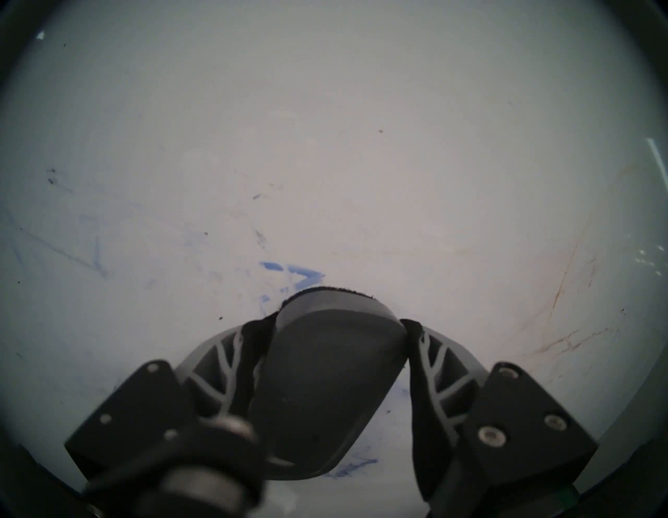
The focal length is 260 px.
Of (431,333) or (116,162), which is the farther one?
(431,333)

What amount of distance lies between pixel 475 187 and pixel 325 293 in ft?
0.25

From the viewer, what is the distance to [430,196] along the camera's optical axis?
3.85 inches

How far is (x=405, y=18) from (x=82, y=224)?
0.446 ft

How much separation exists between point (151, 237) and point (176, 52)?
6.3 cm

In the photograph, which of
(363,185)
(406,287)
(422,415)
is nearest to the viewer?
(422,415)

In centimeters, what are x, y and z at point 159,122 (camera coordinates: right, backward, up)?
(-5.5, -7.2, 4.3)

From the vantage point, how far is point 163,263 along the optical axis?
9.1 cm

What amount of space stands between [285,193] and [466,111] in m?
0.07

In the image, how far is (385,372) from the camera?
0.10 meters

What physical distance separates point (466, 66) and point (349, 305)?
0.324 ft

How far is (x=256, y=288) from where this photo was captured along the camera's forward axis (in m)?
0.10

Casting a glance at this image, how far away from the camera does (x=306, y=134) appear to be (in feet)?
0.27

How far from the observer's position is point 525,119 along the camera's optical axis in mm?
91

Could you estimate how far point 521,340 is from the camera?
145 millimetres

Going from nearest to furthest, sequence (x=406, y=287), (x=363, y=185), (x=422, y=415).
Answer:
(x=422, y=415) < (x=363, y=185) < (x=406, y=287)

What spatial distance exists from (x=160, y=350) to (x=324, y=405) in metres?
0.08

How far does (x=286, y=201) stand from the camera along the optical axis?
9.0cm

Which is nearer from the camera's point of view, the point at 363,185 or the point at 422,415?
the point at 422,415

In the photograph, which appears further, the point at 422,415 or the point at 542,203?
the point at 542,203

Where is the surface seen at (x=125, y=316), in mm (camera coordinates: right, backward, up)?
(-88, -96, -25)

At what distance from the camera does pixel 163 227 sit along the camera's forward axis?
86mm

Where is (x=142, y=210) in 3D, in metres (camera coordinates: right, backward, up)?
(-0.067, -0.082, 0.016)
